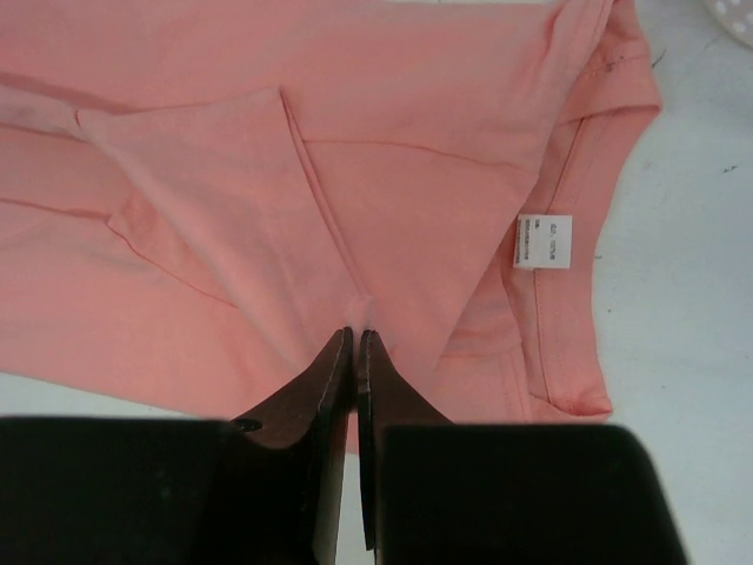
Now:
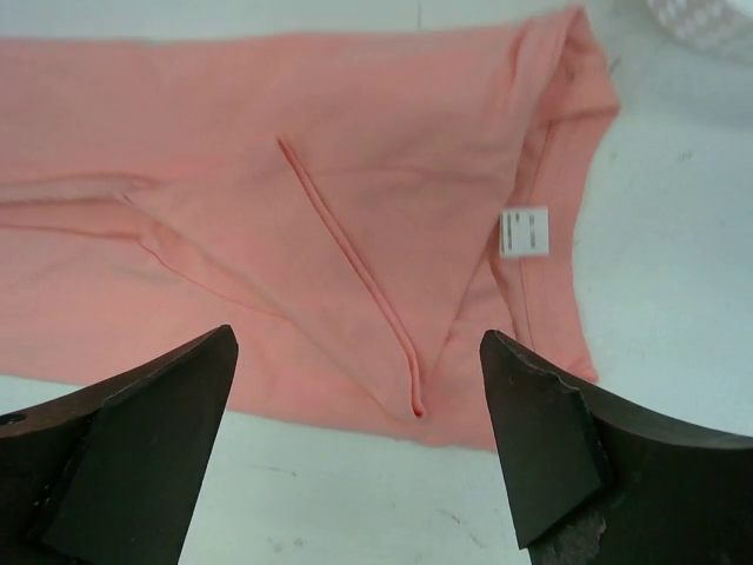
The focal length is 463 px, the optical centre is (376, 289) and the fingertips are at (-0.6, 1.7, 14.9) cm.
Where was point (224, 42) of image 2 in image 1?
out of view
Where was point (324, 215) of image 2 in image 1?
[314, 188]
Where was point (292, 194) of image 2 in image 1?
[279, 159]
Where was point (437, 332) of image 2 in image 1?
[432, 343]
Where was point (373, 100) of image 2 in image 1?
[384, 66]
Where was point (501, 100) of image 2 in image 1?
[531, 75]
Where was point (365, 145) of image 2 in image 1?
[369, 115]
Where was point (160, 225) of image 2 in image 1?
[130, 197]
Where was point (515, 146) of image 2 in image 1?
[543, 130]
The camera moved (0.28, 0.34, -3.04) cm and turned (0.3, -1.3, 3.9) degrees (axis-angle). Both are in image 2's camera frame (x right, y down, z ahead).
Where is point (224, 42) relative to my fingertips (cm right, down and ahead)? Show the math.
Same point in image 1: out of view, so can't triangulate
Depth ≈ 26.9 cm
Right of the camera ≈ -9.0 cm
Down from the camera ≈ -14.5 cm
From the fingertips = (right, down, depth) - fingertips = (-9.0, -14.5, 26.9) - (-0.6, 1.7, 14.9) = (-8.4, -16.2, 12.0) cm
Would the fingertips close on that exact spot? no
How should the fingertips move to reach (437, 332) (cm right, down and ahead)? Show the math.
Same point in image 1: (432, 343)
Lens distortion: small
Corrected for the turn = (432, 343) rotated by (-0.3, 1.3, -3.9) degrees = (446, 341)
Parallax in x = 446 - 437 = 9 px, too small to triangulate
Depth ≈ 26.7 cm
Right of the camera = (x - centre x) · depth / focal length = (437 - 376) · 26.7 / 463 = 3.5 cm
Down from the camera = (y - centre y) · depth / focal length = (332 - 289) · 26.7 / 463 = 2.5 cm
From the fingertips = (right, down, depth) - fingertips = (3.5, 2.5, 26.7) - (-0.6, 1.7, 14.9) = (4.1, 0.8, 11.8) cm
Would the fingertips close on that exact spot? no
